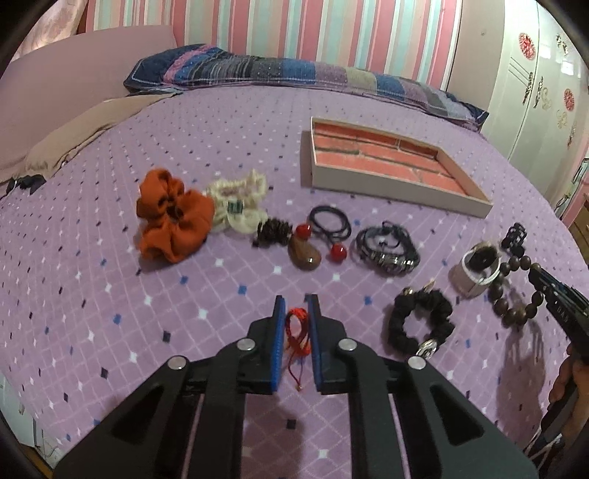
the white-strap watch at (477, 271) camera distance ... 8.5in
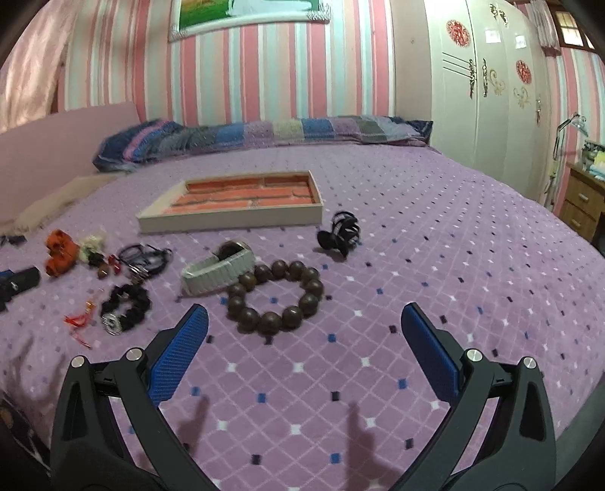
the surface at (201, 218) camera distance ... 13.9in
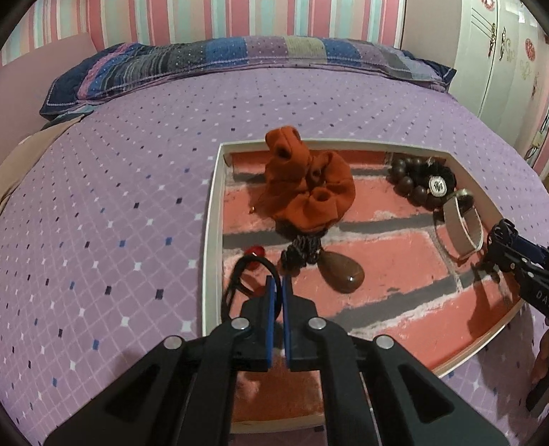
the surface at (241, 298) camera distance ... 5.6in
